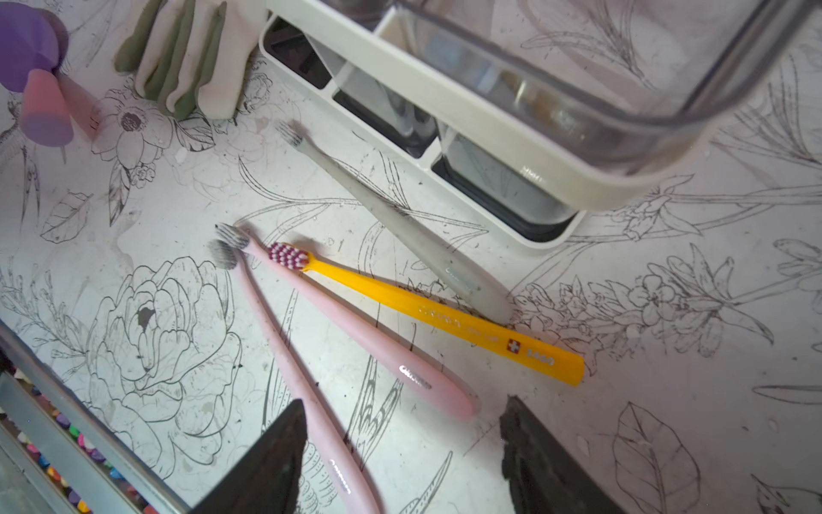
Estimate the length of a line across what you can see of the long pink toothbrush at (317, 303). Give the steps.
Physical size ≈ 18.1 cm
Edge pixels: (218, 232), (472, 414)
Size in the image = √((472 - 218)² + (414 - 232)²) = 312 px
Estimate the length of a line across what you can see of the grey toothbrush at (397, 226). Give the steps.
Physical size ≈ 17.5 cm
Edge pixels: (276, 128), (510, 317)
Size in the image = √((510 - 276)² + (317 - 128)²) = 301 px
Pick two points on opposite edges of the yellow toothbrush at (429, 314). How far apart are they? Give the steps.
Physical size ≈ 17.4 cm
Edge pixels: (268, 253), (582, 372)
Size in the image = √((582 - 268)² + (372 - 253)²) = 336 px
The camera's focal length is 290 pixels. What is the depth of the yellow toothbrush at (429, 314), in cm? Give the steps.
Distance = focal length × physical size / size in the image = 290 × 17.4 / 336 = 15.0 cm
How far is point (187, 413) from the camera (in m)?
0.187
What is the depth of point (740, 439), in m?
0.125
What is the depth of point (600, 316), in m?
0.144
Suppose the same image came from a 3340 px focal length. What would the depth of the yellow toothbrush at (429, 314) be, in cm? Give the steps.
Distance = focal length × physical size / size in the image = 3340 × 17.4 / 336 = 173.0 cm
